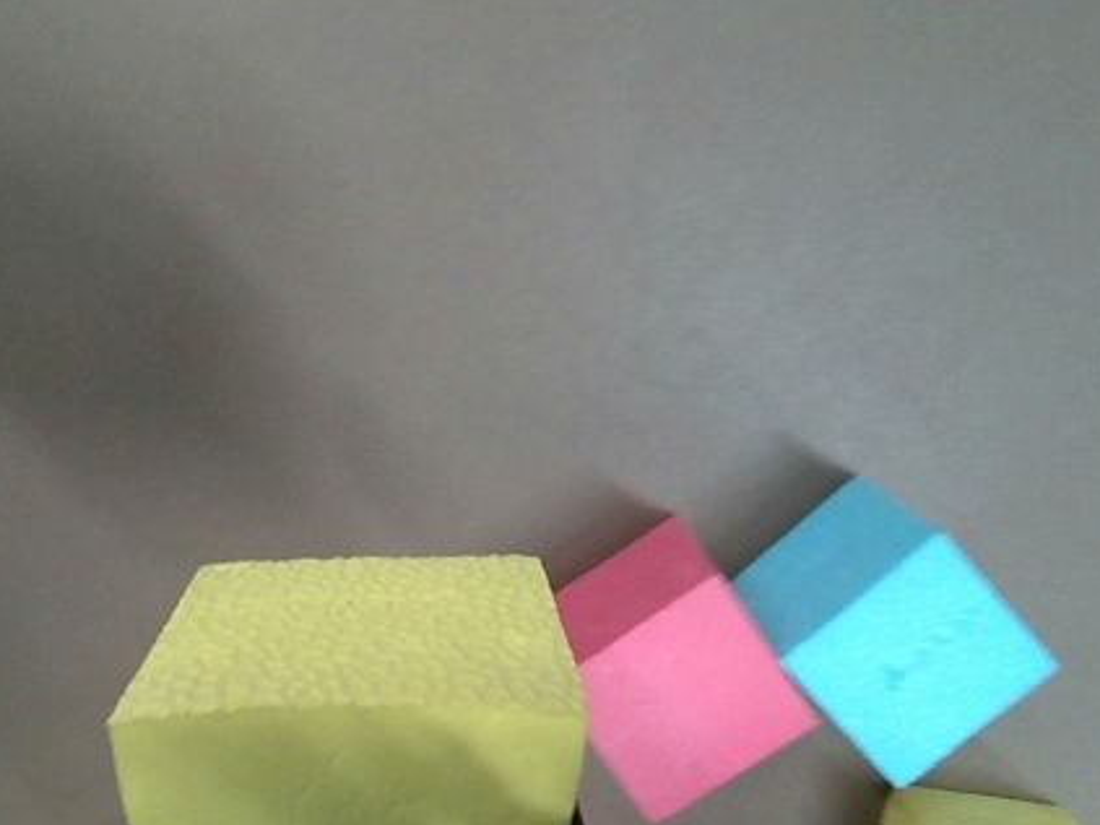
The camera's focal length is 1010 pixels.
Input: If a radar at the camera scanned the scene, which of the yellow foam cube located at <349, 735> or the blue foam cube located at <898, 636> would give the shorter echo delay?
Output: the yellow foam cube
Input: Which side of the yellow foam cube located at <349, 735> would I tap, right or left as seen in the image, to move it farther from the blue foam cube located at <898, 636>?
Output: right
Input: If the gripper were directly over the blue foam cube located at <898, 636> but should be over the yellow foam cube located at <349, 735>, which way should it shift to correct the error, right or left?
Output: left
